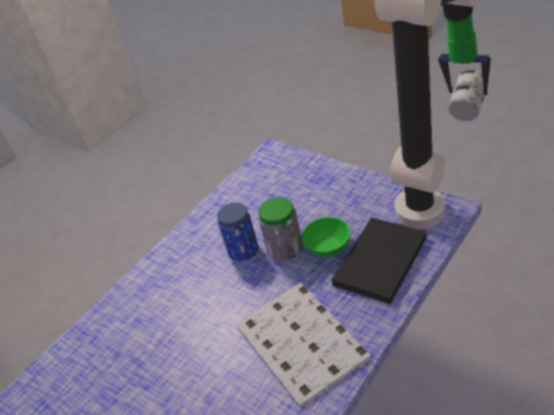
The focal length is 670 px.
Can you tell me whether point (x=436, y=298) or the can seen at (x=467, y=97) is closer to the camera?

the can seen at (x=467, y=97)

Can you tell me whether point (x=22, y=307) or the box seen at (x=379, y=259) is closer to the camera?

the box seen at (x=379, y=259)

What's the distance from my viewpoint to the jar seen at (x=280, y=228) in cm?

138 centimetres

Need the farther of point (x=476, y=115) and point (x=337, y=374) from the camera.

point (x=476, y=115)

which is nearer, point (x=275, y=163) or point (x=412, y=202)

point (x=412, y=202)

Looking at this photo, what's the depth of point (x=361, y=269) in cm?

136 centimetres

